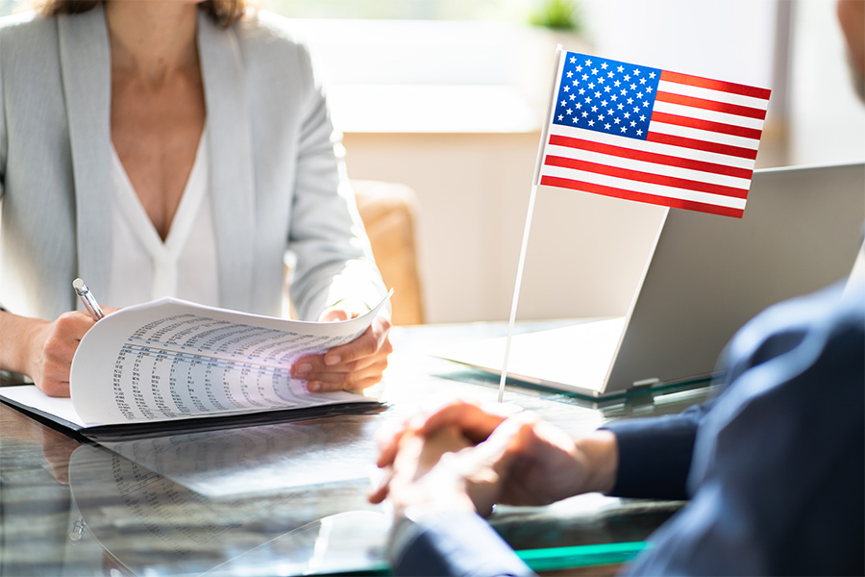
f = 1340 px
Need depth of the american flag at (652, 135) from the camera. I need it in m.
~1.136 m.
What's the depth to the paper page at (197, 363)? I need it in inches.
~41.1 in.
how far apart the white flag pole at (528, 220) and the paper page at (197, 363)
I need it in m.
~0.303 m.
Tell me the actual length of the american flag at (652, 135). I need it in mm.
~176 mm.
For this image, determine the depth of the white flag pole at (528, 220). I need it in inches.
~44.8 in.
